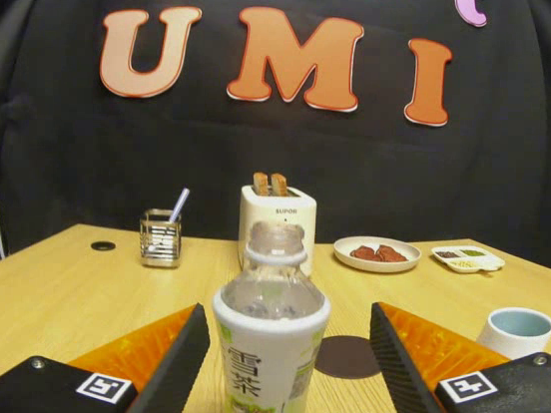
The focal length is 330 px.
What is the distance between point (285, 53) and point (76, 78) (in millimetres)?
604

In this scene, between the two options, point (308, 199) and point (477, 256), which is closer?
point (308, 199)

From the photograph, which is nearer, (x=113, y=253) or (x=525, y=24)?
(x=113, y=253)

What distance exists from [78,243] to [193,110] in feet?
1.515

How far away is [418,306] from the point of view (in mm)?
455

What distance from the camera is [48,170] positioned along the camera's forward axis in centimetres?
76.7

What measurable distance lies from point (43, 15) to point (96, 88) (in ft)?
1.322

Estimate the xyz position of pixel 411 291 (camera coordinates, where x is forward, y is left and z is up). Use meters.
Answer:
(0.509, -0.228, -0.173)

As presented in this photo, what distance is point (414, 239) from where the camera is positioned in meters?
0.901

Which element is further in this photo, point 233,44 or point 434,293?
point 233,44

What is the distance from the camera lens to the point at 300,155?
808mm

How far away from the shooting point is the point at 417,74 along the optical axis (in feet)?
2.662

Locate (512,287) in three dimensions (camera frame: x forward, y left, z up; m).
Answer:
(0.483, -0.440, -0.193)

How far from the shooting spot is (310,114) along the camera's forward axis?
2.592ft

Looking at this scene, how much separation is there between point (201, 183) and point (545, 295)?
0.826 meters

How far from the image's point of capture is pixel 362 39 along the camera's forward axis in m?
0.772

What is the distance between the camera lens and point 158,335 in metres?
0.121

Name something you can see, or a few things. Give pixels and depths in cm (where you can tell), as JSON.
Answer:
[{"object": "small divided dish", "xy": [466, 258], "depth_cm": 63.4}, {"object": "dark round coaster", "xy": [347, 357], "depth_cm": 32.4}, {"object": "white cup", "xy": [516, 331]}, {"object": "wooden table", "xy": [45, 299], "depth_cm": 37.4}, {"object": "white toaster", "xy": [278, 211], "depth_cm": 50.7}, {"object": "metal holder", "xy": [161, 236], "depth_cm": 54.3}]
